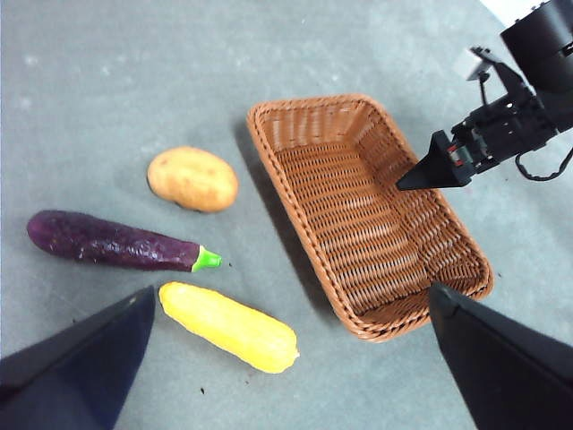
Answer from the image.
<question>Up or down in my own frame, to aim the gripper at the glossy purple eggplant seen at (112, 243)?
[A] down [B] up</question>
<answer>A</answer>
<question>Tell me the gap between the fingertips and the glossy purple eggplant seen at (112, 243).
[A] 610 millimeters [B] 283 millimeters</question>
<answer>B</answer>
